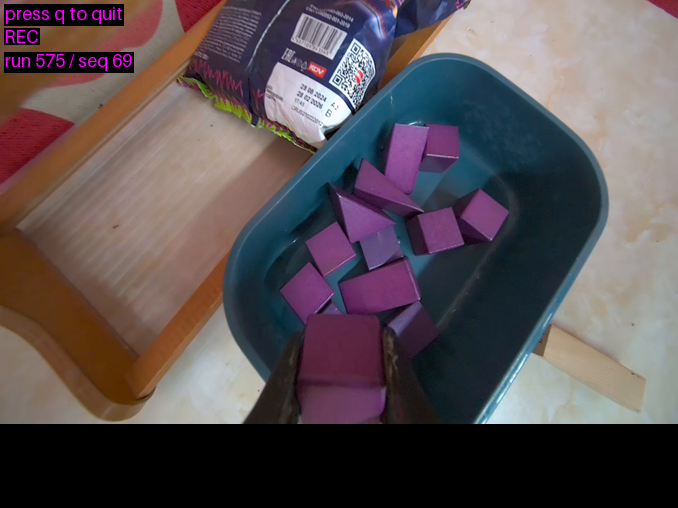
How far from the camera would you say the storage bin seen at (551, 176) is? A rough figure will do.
7 inches.
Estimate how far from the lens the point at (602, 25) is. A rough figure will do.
11 inches.
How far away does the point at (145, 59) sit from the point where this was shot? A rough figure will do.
9 inches.
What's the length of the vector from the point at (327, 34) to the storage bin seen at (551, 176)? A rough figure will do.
8 inches.
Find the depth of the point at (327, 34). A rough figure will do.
6 inches.
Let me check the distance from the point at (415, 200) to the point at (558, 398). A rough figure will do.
7 inches.
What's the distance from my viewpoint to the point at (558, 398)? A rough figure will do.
7 inches.
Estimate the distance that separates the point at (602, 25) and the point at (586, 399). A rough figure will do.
14 inches.
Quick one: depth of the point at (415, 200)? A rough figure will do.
9 inches.
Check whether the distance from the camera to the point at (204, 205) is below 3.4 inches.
Nope.
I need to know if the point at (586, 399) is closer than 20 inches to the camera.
Yep.
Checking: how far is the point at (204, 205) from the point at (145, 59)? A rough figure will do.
6 inches.
